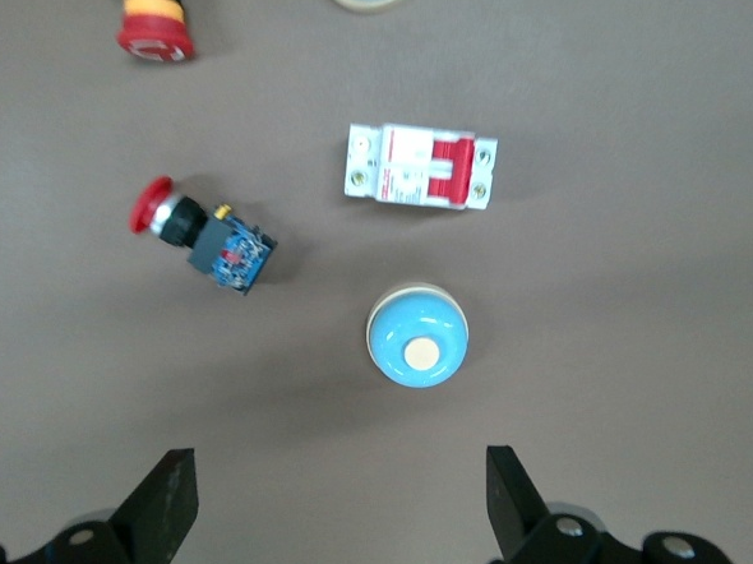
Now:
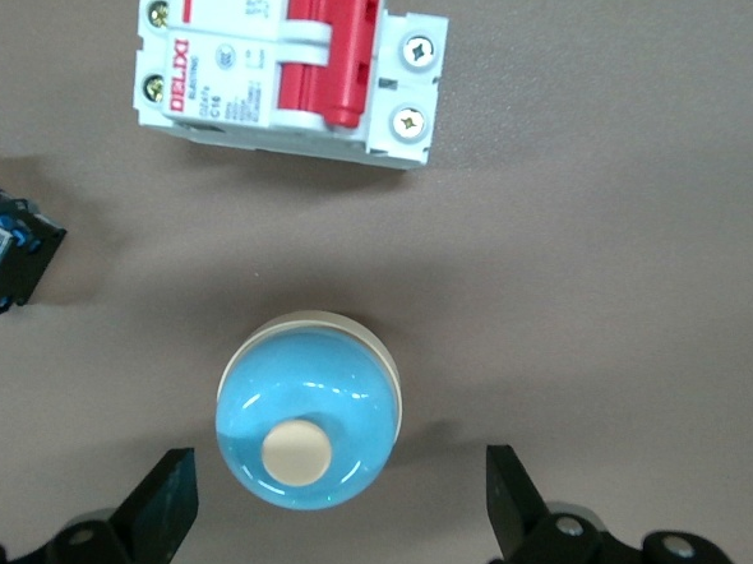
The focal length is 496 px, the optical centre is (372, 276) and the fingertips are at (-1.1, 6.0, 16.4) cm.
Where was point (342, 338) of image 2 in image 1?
[437, 296]
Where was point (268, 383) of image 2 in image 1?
[403, 320]
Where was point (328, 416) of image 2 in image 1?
[435, 335]
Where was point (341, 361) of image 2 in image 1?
[439, 308]
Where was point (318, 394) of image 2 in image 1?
[429, 325]
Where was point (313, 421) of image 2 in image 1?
[429, 338]
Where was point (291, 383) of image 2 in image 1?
[415, 320]
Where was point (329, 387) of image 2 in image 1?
[434, 321]
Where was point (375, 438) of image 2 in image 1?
[458, 346]
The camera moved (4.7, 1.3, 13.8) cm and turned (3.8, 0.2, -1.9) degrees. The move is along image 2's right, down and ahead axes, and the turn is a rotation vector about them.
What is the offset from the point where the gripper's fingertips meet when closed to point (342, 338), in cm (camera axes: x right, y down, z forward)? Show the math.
Match in image 1: (437, 296)
Lens distortion: small
Without the rotation = (437, 296) rotated by (-3.8, -0.2, 1.9) degrees = (434, 331)
Shift in x = 434 - 342 = 92 px
Pixels from centre = 434 - 372 = 62 px
Depth = (focal length × move right - pixels from centre × move ahead) / shift = (496 × 4.7 - 62 × 13.8) / 92 = (2331.2 - 855.6) / 92 = 1475.6 / 92 = 16.0 cm
Right of the camera = (x - centre x) × depth / focal length = (342 - 372) × 16.0 / 496 = -1.0 cm
Down from the camera = (y - centre y) × depth / focal length = (338 - 276) × 16.0 / 496 = 2.0 cm
From the fingertips = (right, down, depth) - fingertips = (-1.0, 2.0, 16.0) - (-1.1, 6.0, 16.4) = (0.1, -4.0, -0.4) cm
Is that point where the fingertips would close? no
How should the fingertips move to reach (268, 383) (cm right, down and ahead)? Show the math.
Match in image 1: (403, 320)
Lens distortion: small
Without the rotation = (403, 320) rotated by (-3.8, -0.2, 1.9) degrees = (399, 354)
Shift in x = 399 - 268 = 131 px
Pixels from centre = 399 - 372 = 27 px
Depth = (focal length × move right - pixels from centre × move ahead) / shift = (496 × 4.7 - 27 × 13.8) / 131 = (2331.2 - 372.6) / 131 = 1958.6 / 131 = 15.0 cm
Right of the camera = (x - centre x) × depth / focal length = (268 - 372) × 15.0 / 496 = -3.1 cm
Down from the camera = (y - centre y) × depth / focal length = (383 - 276) × 15.0 / 496 = 3.2 cm
From the fingertips = (right, down, depth) - fingertips = (-3.1, 3.2, 15.0) - (-1.1, 6.0, 16.4) = (-2.0, -2.8, -1.4) cm
Is that point where the fingertips would close? no
